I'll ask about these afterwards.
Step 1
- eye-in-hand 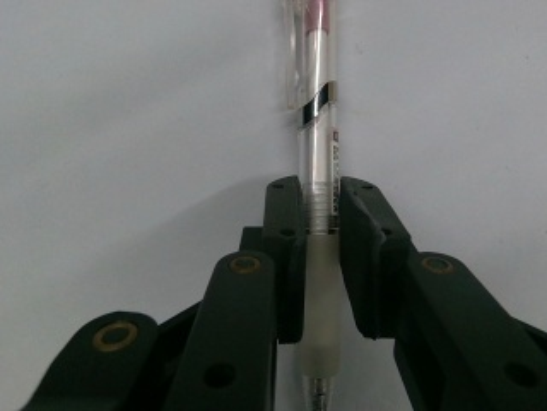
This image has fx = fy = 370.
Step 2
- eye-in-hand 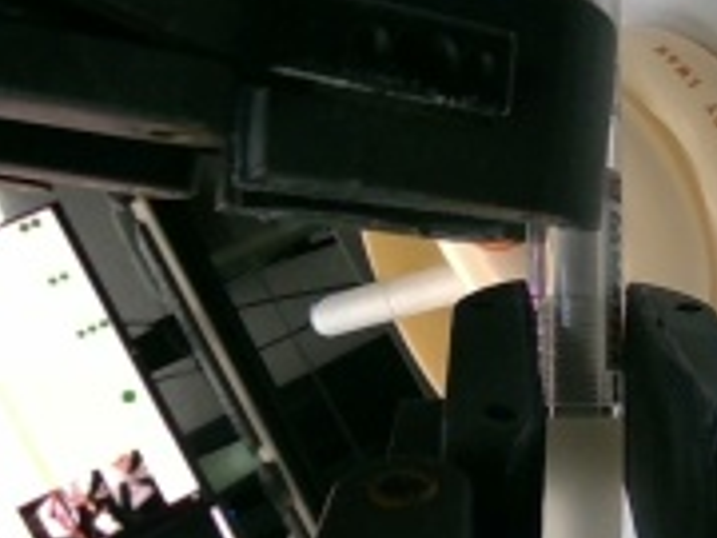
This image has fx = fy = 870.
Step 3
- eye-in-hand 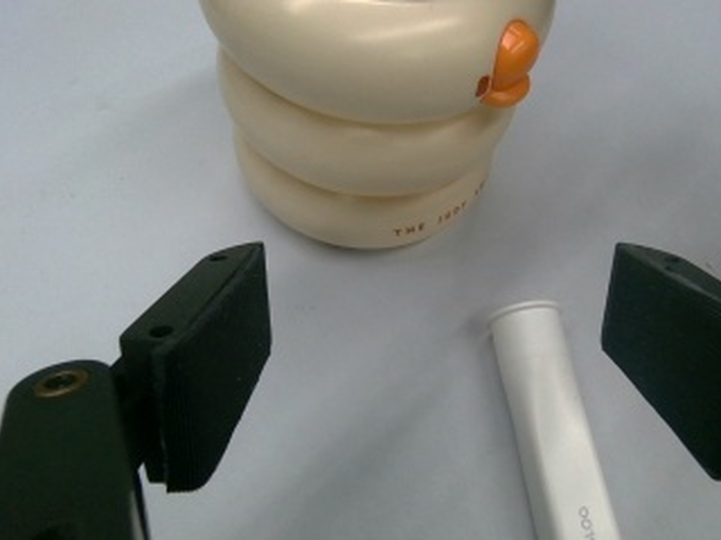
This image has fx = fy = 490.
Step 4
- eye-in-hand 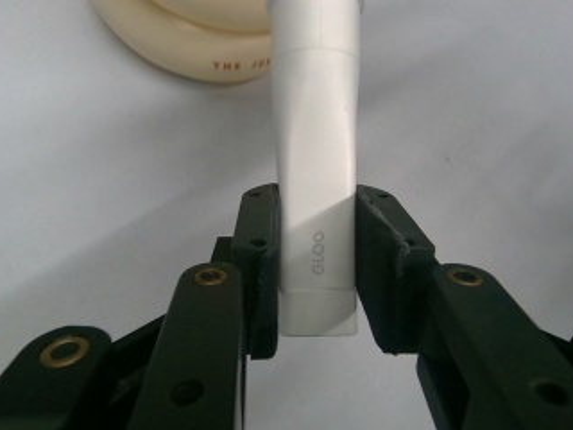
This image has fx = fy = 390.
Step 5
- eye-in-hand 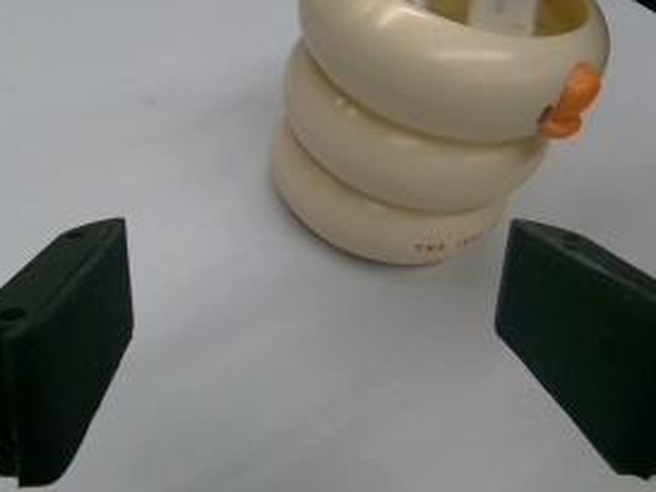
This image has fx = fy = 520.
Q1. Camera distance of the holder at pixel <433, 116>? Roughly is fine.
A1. Approximately 6 in.

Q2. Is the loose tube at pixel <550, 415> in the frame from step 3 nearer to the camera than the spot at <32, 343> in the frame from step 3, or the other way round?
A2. The loose tube at pixel <550, 415> in the frame from step 3.

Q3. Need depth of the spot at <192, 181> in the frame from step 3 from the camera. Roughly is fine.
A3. Approximately 8 in.

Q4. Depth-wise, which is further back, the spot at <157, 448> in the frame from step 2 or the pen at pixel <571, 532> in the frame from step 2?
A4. The spot at <157, 448> in the frame from step 2.

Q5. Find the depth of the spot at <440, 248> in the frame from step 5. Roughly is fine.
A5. Approximately 8 in.

